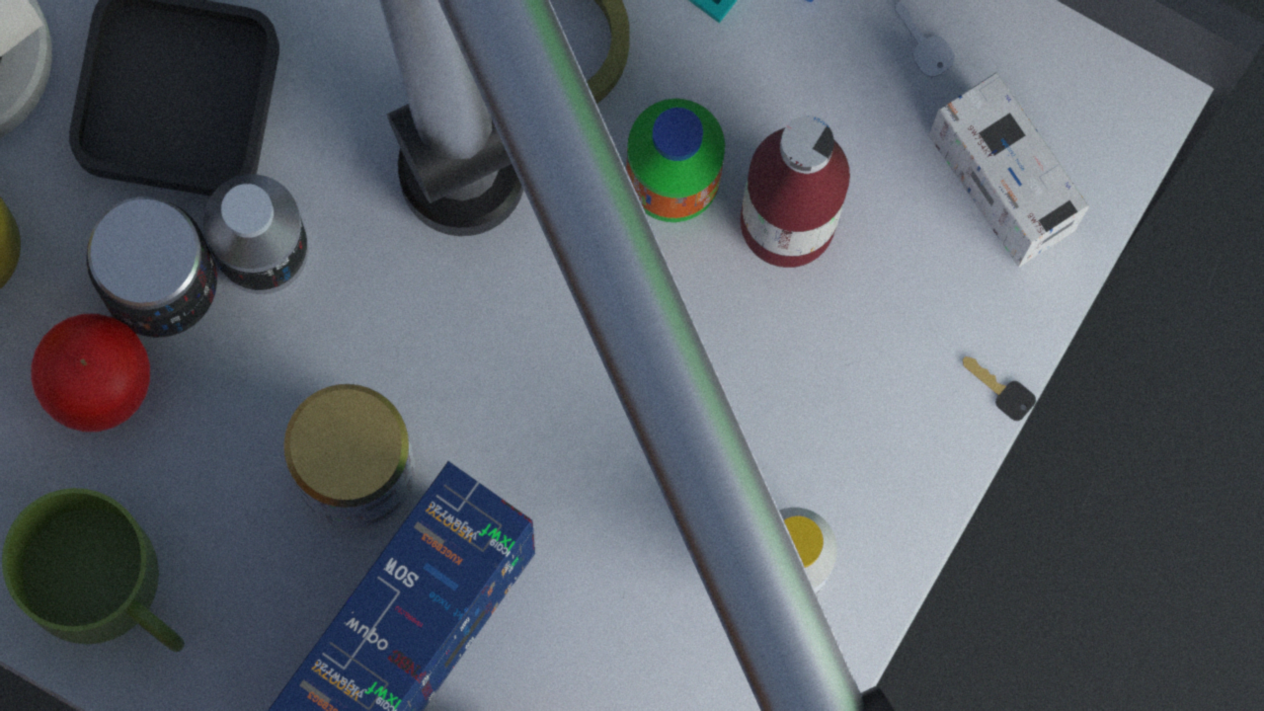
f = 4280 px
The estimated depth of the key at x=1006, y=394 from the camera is 265 centimeters.
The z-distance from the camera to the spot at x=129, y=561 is 262 centimeters.
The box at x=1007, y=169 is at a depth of 260 centimeters.
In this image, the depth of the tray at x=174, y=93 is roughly 267 centimeters.
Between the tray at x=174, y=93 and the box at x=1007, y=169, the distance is 52 centimeters.
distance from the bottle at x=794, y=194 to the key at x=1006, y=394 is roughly 24 centimeters
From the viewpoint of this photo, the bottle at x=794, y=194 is 250 centimeters away.
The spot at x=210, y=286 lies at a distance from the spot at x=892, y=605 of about 46 centimeters.
